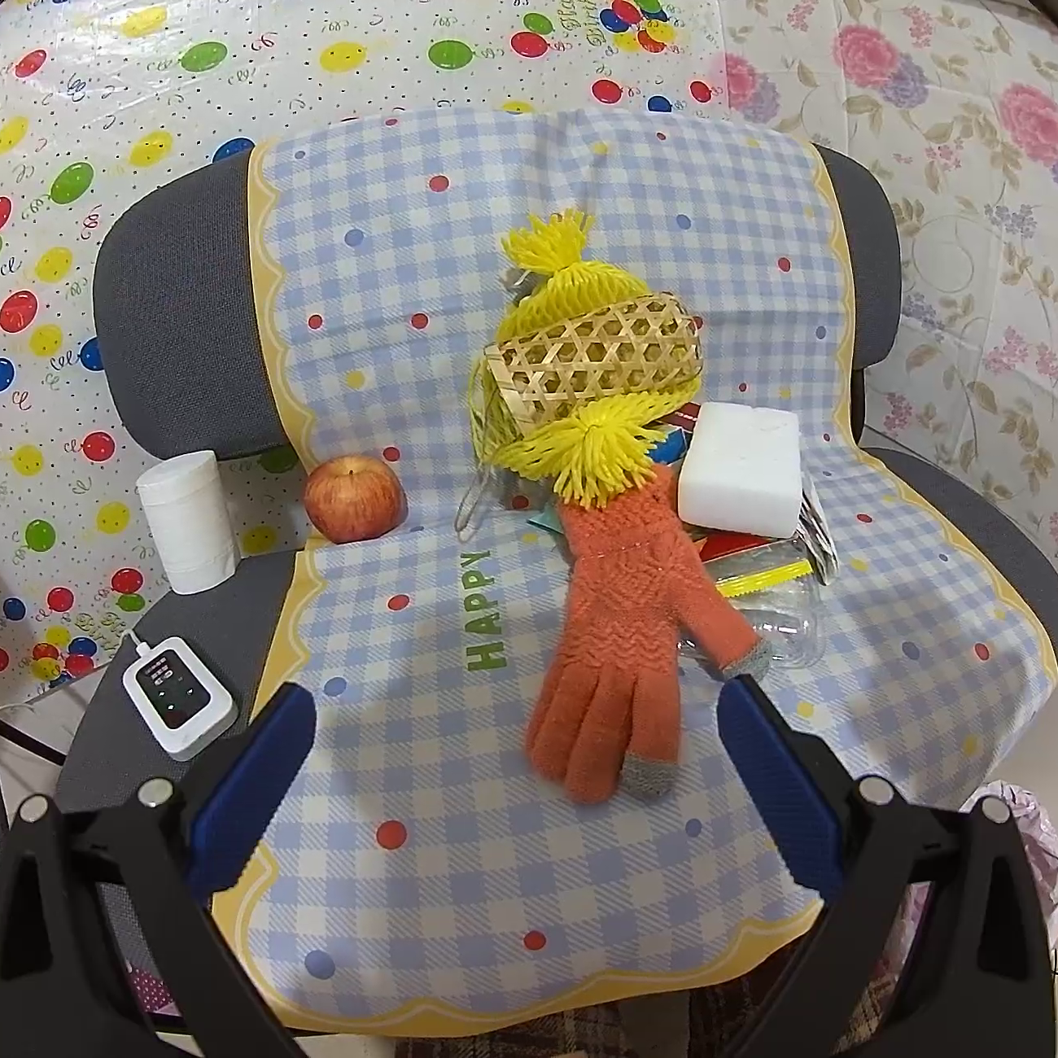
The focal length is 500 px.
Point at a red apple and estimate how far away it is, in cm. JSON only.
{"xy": [355, 509], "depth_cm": 38.0}
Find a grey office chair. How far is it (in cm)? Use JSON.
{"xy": [176, 325], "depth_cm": 31.8}
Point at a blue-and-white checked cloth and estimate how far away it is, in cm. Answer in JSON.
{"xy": [436, 815], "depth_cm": 21.5}
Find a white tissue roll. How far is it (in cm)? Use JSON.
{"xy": [188, 521], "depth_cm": 34.1}
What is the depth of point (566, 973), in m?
0.154
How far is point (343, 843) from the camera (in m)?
0.204
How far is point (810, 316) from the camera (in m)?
0.409
